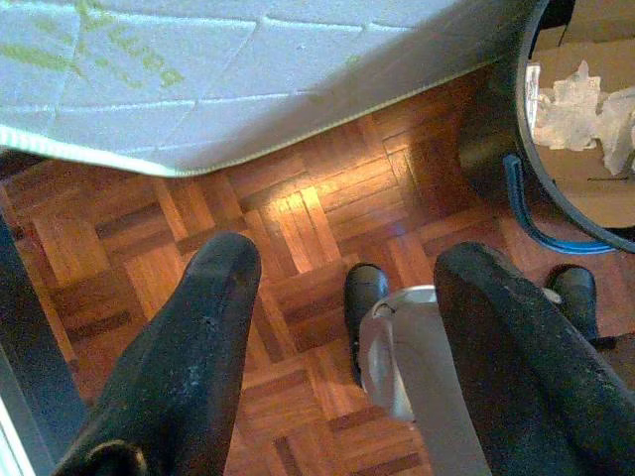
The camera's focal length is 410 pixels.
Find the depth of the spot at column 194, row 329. Relative to the camera, the spot at column 194, row 329 sits at a depth of 64 mm.
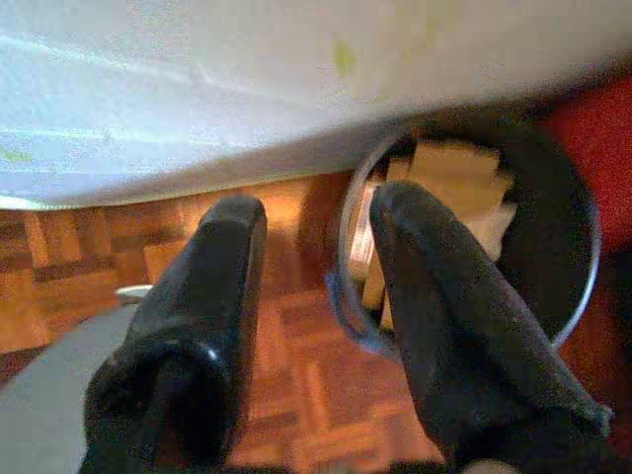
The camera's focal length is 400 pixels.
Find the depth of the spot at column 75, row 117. Relative to the camera, the spot at column 75, row 117 sits at a depth of 347 mm.
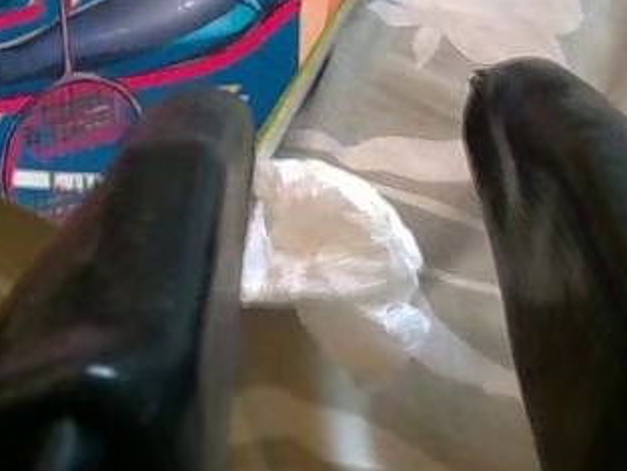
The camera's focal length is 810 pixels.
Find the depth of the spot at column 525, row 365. Relative to the camera, the spot at column 525, row 365 sits at a depth of 97 mm.
